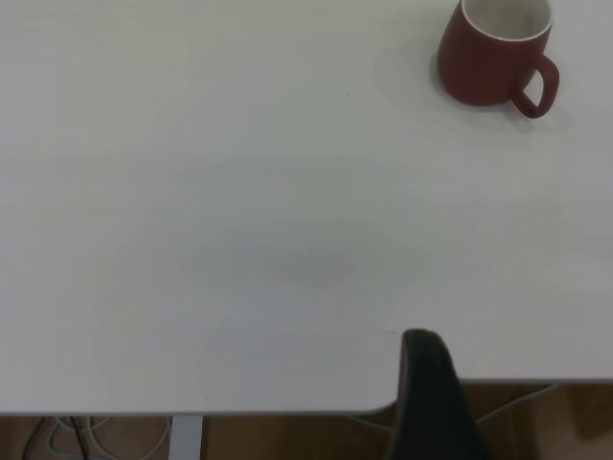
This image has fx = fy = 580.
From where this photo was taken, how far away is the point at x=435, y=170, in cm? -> 54.6 cm from the camera.
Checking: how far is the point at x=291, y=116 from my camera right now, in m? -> I'd estimate 0.566 m.
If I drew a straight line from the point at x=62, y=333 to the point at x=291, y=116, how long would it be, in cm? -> Roughly 27.9 cm.
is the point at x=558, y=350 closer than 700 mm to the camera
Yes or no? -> yes
